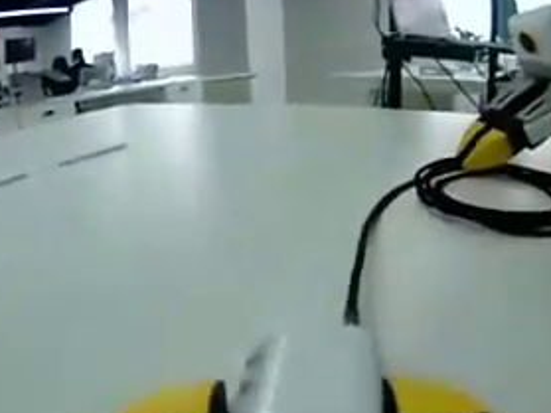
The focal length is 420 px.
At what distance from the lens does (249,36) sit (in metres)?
4.196

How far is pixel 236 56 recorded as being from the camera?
14.210ft

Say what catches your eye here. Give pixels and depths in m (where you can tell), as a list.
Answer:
- black cable (504, 196)
- white adapter (307, 398): 0.086 m

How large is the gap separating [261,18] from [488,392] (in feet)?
15.440

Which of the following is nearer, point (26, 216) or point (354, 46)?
point (26, 216)

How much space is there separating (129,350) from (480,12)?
4749 millimetres

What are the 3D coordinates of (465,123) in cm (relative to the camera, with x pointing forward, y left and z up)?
(64.1, -31.9, 13.8)

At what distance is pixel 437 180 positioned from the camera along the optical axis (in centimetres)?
33.0

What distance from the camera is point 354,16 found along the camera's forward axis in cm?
471.4

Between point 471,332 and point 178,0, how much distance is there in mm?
6103

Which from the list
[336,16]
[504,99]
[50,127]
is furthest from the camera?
[336,16]

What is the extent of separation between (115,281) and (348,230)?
14.5 centimetres

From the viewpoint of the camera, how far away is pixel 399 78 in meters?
0.985

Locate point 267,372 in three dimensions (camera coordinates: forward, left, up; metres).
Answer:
(0.097, 0.002, -0.041)

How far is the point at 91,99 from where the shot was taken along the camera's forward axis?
2763 mm

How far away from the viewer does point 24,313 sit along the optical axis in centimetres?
18.0

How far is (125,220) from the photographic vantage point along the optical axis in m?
0.302

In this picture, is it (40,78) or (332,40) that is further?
(332,40)
